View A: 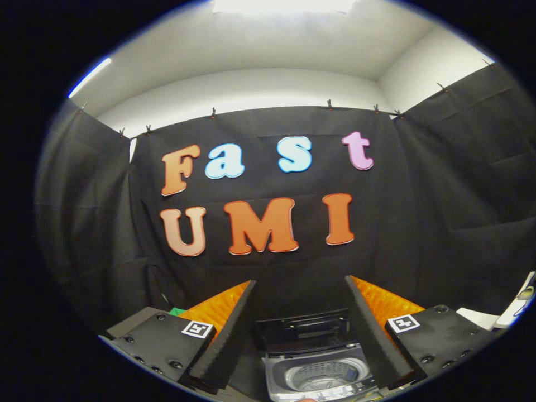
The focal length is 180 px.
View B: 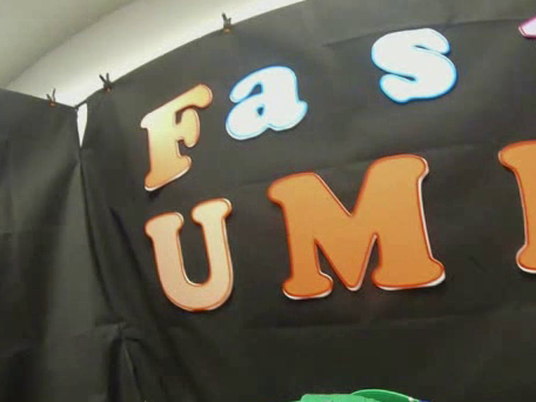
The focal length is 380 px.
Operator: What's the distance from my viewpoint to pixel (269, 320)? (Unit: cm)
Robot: Pixel (269, 320) appears at a camera distance of 92.2 centimeters.
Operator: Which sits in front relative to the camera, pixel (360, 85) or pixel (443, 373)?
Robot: Comparing how far pixel (360, 85) and pixel (443, 373) are from the camera, the nearer is pixel (443, 373).
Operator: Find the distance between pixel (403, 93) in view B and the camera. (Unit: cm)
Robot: Pixel (403, 93) in view B sits 87.0 centimeters from the camera.
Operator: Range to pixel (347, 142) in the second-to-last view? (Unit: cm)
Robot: The camera is separated from pixel (347, 142) in the second-to-last view by 104.2 centimeters.
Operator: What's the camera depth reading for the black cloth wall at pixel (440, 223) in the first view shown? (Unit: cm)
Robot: In camera coordinates, the black cloth wall at pixel (440, 223) in the first view shown has a depth of 71.4 centimeters.
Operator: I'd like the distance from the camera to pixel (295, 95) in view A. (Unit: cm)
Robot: The depth of pixel (295, 95) in view A is 133.8 centimeters.
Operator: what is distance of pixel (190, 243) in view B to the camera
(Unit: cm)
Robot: Looking through the camera, pixel (190, 243) in view B is about 108.7 centimeters away.
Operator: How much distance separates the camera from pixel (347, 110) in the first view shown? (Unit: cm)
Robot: In camera coordinates, pixel (347, 110) in the first view shown has a depth of 113.1 centimeters.
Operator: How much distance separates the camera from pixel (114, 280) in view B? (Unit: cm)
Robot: Pixel (114, 280) in view B is at a depth of 122.3 centimeters.
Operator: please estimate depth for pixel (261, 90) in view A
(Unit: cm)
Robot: The photo places pixel (261, 90) in view A at a depth of 134.0 centimeters.
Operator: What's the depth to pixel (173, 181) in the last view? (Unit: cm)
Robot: Pixel (173, 181) in the last view has a depth from the camera of 116.7 centimeters.
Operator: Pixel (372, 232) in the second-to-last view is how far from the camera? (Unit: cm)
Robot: The distance between the lens and pixel (372, 232) in the second-to-last view is 89.6 centimeters.
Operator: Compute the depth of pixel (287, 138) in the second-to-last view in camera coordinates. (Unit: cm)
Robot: The distance between the lens and pixel (287, 138) in the second-to-last view is 106.6 centimeters.
